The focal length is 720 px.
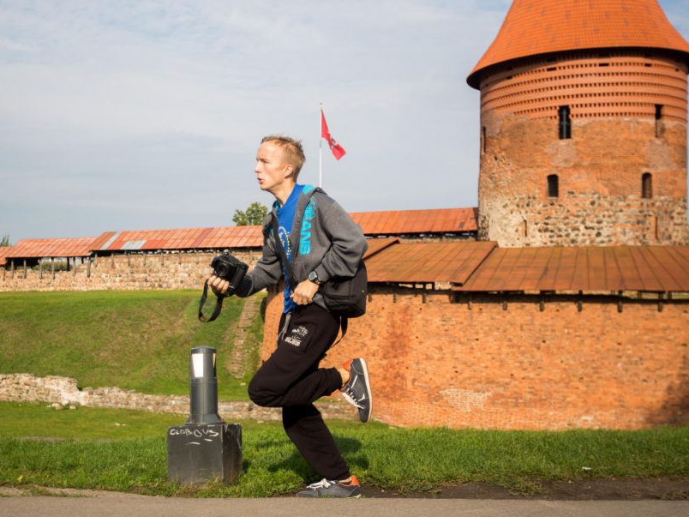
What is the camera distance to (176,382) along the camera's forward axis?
2266cm

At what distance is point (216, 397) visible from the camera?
5074mm

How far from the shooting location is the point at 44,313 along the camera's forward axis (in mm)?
28867

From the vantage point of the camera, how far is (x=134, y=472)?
5.29 metres

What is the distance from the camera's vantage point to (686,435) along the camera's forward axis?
7115 mm

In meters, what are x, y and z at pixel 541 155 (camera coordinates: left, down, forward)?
(-6.23, -3.26, 22.81)

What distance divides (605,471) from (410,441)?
175 centimetres

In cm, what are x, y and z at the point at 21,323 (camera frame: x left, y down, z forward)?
(1242, 251, 2792)

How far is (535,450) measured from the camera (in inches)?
232

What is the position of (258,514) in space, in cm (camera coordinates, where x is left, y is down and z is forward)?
(47, 140, 394)

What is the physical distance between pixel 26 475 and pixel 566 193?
781 inches

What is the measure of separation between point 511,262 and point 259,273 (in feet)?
45.1

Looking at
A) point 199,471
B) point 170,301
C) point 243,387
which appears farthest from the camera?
point 170,301

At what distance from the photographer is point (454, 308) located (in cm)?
1702

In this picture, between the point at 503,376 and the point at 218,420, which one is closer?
the point at 218,420

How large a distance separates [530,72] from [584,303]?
10136 millimetres

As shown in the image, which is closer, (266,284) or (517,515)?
(517,515)

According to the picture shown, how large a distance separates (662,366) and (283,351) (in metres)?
13.0

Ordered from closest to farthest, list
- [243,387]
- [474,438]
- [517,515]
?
[517,515] < [474,438] < [243,387]

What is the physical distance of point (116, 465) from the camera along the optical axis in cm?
555

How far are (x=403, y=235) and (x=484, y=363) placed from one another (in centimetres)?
1514

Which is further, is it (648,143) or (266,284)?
(648,143)

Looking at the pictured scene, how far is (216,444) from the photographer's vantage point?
188 inches
